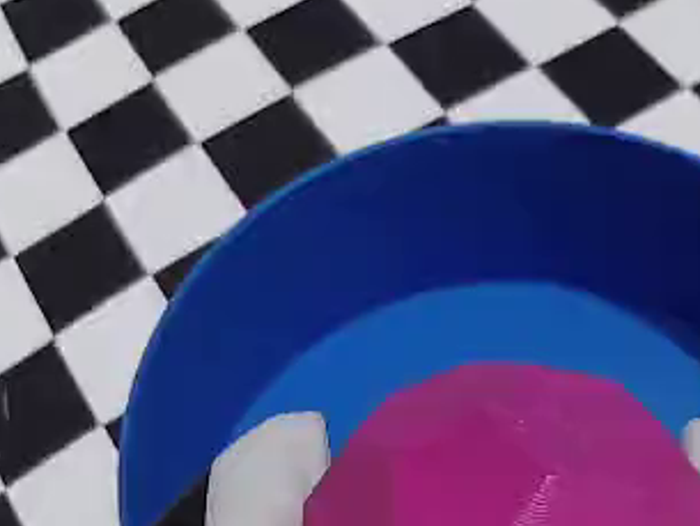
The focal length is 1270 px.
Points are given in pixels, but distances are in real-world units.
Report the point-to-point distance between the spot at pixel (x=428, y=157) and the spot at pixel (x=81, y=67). Roughly 0.094m
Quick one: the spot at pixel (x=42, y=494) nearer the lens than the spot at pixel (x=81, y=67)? Yes
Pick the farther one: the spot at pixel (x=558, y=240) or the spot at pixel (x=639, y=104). The spot at pixel (x=639, y=104)
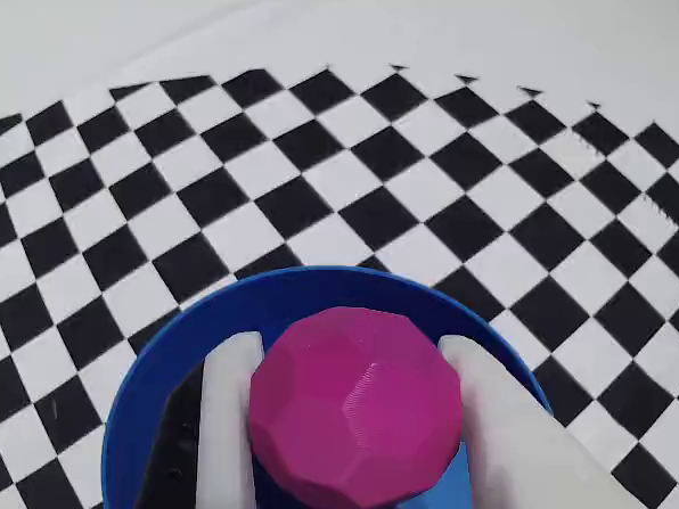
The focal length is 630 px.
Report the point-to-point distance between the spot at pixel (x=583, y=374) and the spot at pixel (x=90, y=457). Roughly 0.149m
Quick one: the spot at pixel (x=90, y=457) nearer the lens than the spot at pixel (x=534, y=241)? Yes
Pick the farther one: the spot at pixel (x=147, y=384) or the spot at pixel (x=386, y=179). The spot at pixel (x=386, y=179)
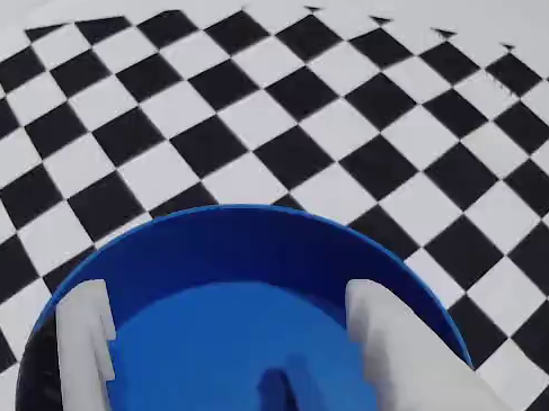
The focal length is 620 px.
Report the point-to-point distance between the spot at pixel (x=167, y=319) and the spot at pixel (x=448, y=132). Roughly 0.116m
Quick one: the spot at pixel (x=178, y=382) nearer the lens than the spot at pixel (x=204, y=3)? Yes
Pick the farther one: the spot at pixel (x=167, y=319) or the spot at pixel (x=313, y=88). The spot at pixel (x=313, y=88)
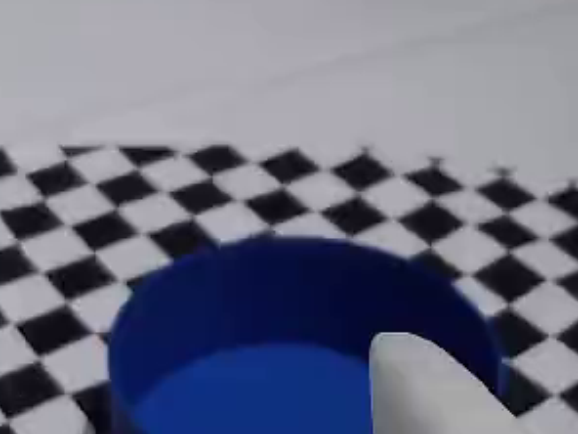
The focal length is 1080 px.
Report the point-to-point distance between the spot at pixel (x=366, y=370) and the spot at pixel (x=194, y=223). Roughly 0.095m
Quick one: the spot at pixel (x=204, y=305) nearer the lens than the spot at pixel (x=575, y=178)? Yes
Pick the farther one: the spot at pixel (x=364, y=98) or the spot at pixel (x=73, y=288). The spot at pixel (x=364, y=98)
